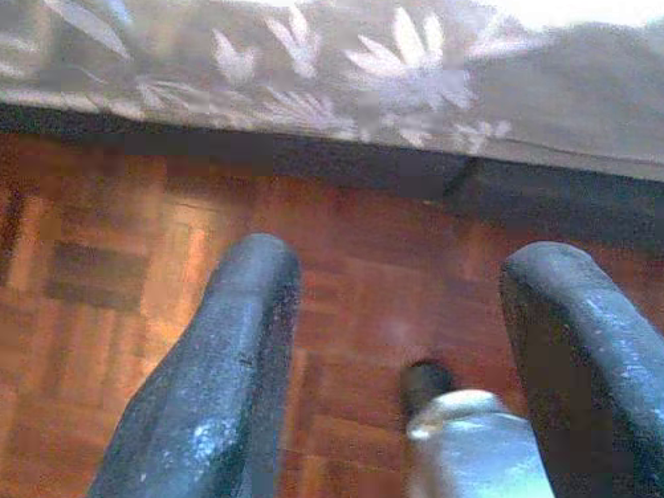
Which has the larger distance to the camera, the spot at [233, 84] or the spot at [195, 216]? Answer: That would be the spot at [195, 216].
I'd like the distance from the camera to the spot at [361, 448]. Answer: Its depth is about 68.1 cm.
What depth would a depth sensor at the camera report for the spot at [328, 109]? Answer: The depth is 37.1 cm.
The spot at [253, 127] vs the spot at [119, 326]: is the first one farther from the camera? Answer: nope
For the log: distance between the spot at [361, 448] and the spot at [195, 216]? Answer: 37.4 cm or so.
